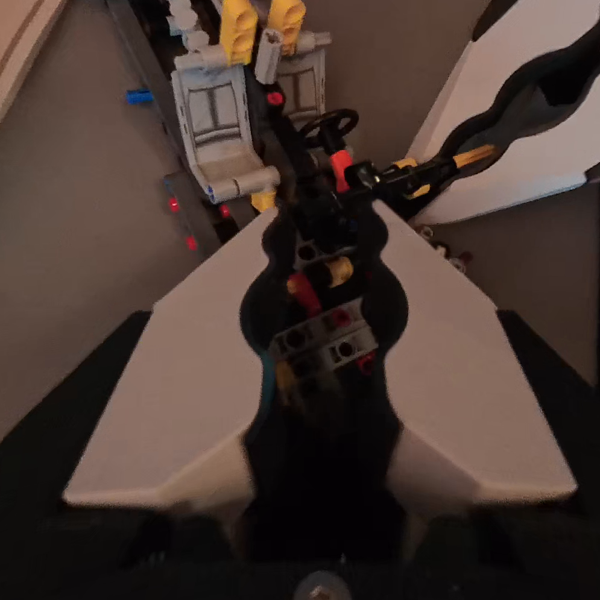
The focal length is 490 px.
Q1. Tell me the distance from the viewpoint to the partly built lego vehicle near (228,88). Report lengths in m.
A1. Looks like 0.155 metres.

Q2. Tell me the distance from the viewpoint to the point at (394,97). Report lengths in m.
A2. Looks like 0.221 metres.

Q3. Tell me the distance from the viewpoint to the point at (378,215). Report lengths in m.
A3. Looks like 0.123 metres.

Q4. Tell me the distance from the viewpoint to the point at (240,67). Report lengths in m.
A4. Looks like 0.153 metres.

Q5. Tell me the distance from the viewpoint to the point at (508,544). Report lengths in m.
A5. Looks like 0.060 metres.

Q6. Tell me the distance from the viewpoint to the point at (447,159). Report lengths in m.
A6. Looks like 0.169 metres.

